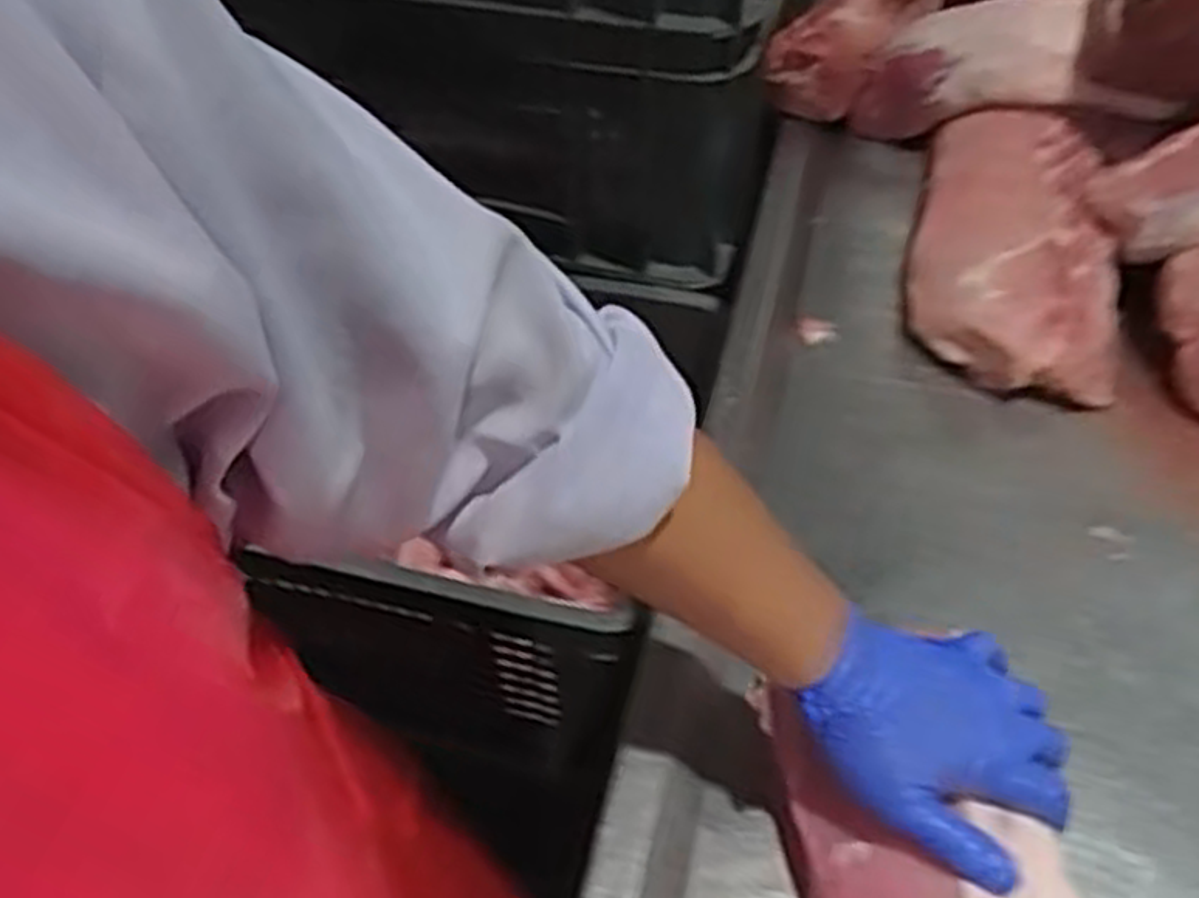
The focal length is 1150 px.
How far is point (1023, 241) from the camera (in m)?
0.866
